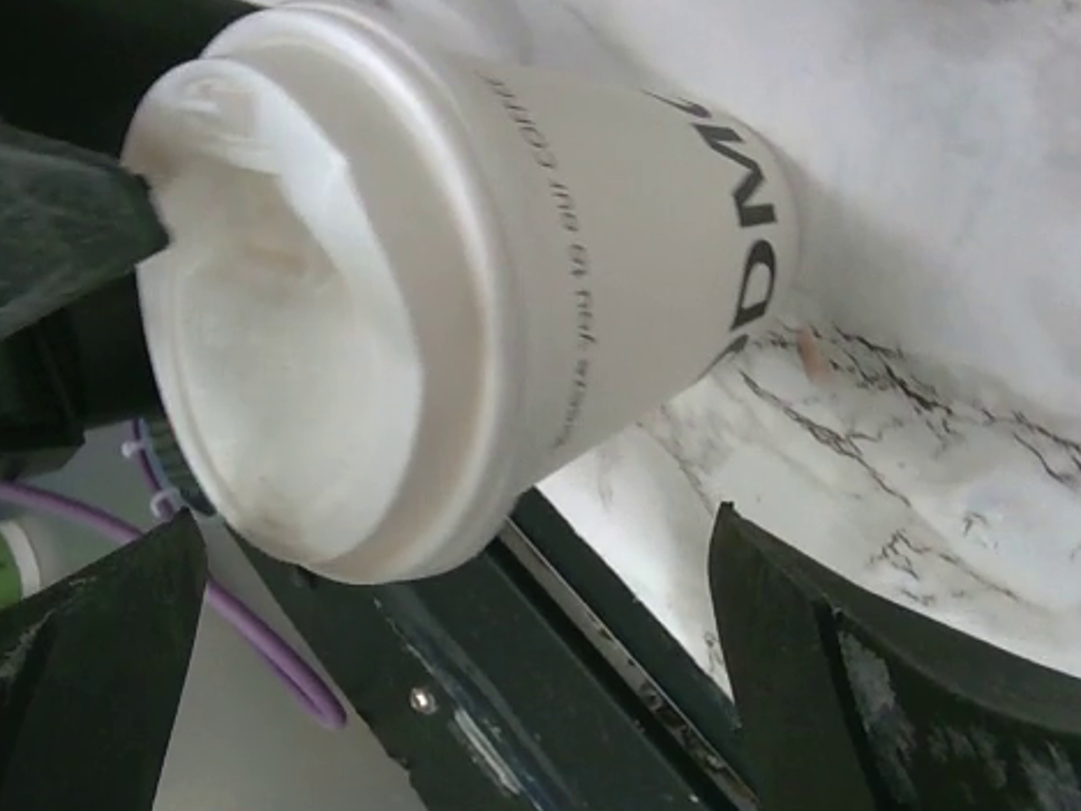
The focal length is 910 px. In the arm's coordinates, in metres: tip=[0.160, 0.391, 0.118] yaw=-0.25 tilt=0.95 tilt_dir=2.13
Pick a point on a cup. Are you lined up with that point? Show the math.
Cup: at (446, 266)
Spot straight below the gripper: (767, 419)
Error right in the picture ≈ 0.019 m, ignoring height (the point only appears left of the landing spot because of the viewpoint)
Error up in the picture ≈ 0.047 m
Picture right, in the arm's axes = (cos(yaw), sin(yaw)) = (cos(-0.25), sin(-0.25)) = (0.969, -0.247)
Picture up, in the arm's axes = (-sin(yaw), cos(yaw)) = (0.247, 0.969)
Move = error right × picture right + error up × picture up = 0.019 × (0.969, -0.247) + 0.047 × (0.247, 0.969) = (0.030, 0.041) m
Target = tip + move = (0.160, 0.391) + (0.030, 0.041) = (0.190, 0.432) m
Length of the move = √(0.030² + 0.041²) = 0.051 m
Lined up (within 0.02 m)? 0.051 ≥ 0.02, so no
